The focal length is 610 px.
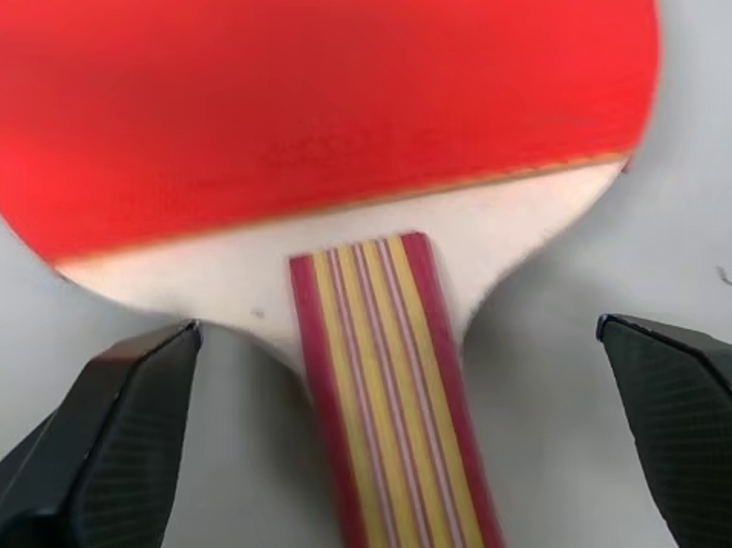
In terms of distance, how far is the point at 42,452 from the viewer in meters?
0.062

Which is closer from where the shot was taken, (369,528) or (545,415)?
(369,528)

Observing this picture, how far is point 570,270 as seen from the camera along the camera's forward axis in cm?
13.6

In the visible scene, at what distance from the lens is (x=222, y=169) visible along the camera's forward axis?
0.373 ft

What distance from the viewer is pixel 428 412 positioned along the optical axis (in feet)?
0.307

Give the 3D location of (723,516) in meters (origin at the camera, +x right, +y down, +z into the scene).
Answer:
(0.043, 0.029, 0.074)

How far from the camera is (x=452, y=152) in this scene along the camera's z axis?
0.119 metres

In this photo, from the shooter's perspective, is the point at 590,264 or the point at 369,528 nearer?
the point at 369,528

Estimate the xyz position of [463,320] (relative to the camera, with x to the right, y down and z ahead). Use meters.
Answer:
(0.017, 0.008, 0.109)

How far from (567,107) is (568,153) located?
0.47 inches

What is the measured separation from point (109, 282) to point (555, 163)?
88mm

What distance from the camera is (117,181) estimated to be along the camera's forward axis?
11.1 centimetres

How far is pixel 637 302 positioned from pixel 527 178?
0.131 ft

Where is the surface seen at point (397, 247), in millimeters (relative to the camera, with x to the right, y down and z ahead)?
(6, -5, 108)

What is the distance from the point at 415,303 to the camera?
0.103 metres

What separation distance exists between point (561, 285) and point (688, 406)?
0.055 metres

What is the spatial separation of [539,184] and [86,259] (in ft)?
0.286

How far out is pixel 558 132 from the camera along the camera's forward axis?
124mm

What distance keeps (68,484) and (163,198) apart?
64 millimetres

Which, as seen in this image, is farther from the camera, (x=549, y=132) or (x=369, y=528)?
(x=549, y=132)

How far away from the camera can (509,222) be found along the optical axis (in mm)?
117
